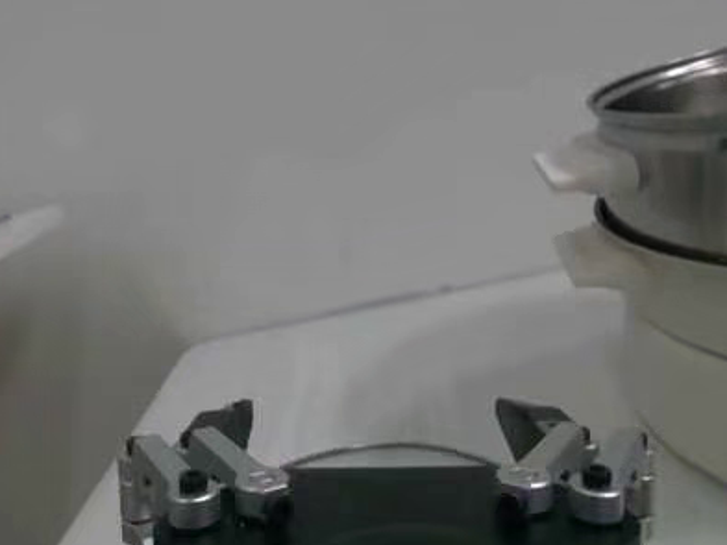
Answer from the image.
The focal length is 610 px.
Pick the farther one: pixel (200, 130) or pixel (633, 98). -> pixel (200, 130)
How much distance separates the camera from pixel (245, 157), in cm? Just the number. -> 66.4
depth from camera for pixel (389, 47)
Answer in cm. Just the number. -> 62.4
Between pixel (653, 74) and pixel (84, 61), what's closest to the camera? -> pixel (653, 74)
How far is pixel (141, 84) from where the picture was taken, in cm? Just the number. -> 63.6
